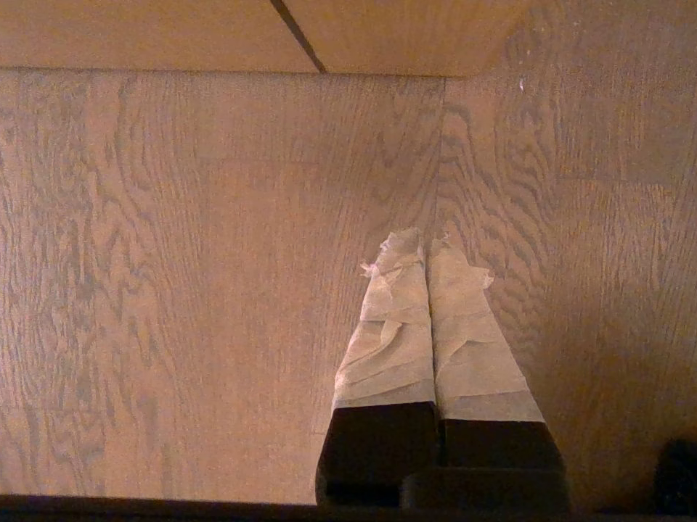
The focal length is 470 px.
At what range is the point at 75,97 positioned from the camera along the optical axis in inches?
21.34

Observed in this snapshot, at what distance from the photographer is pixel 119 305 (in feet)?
1.923

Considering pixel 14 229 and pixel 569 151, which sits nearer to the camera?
pixel 569 151

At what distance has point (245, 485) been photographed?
2.025 feet

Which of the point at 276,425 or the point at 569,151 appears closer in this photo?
the point at 569,151

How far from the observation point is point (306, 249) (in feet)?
1.810

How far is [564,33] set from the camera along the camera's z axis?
486mm

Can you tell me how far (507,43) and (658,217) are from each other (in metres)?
0.256

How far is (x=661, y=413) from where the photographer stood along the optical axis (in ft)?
1.794

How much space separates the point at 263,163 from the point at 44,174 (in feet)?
0.842

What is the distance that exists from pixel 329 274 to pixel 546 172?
0.884ft

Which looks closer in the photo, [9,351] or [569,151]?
[569,151]

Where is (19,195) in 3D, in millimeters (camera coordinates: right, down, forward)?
(-384, -77, 571)

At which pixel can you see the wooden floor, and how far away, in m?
(128, 254), 0.572 m

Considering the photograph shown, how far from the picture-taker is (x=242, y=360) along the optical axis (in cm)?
58.5

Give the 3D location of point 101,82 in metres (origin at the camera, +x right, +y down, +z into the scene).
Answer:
(-0.272, -0.198, 0.536)

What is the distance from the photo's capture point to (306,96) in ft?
1.708

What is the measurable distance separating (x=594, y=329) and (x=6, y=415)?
750 millimetres
